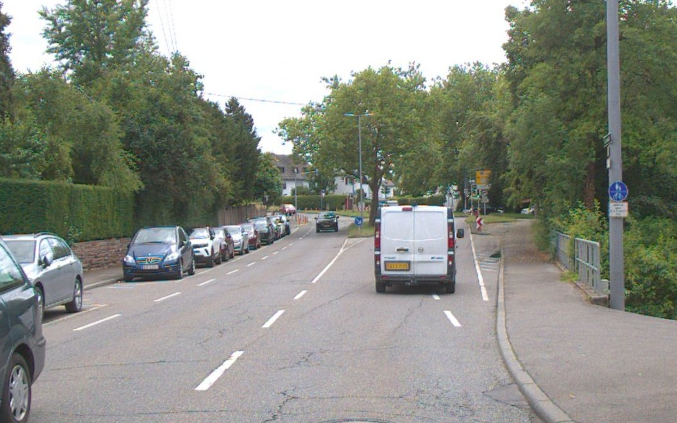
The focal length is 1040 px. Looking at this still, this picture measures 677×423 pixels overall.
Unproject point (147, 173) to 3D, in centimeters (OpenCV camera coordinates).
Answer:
(-768, -147, 4234)

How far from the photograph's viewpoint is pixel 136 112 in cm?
4325

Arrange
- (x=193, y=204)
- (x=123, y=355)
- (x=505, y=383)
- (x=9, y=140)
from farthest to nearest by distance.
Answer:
(x=193, y=204) > (x=9, y=140) > (x=123, y=355) > (x=505, y=383)

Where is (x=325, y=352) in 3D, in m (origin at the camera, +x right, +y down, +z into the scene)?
(-0.15, 1.57, 12.19)

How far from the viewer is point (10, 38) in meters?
35.2

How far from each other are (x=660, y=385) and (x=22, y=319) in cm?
543

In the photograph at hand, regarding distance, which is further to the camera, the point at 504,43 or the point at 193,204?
the point at 193,204

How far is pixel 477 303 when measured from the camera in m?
20.7

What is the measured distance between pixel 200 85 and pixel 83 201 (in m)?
23.6

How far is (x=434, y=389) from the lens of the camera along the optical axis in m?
9.60

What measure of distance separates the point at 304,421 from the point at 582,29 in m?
35.6

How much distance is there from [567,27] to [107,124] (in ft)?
57.8

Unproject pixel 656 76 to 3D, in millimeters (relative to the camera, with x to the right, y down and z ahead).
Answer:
(12576, -5085, 40965)

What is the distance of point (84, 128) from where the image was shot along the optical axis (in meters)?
39.7

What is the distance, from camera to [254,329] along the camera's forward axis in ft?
48.7

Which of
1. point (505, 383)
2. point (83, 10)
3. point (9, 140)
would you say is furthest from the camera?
point (83, 10)

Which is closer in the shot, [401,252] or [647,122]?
[401,252]

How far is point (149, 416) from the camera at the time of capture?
25.7ft

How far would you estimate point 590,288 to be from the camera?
22.0m

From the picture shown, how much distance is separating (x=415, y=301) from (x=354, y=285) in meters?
5.91

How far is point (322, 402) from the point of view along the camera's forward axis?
351 inches

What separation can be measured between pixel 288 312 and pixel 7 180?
16189 millimetres

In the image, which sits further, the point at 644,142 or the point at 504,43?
the point at 504,43
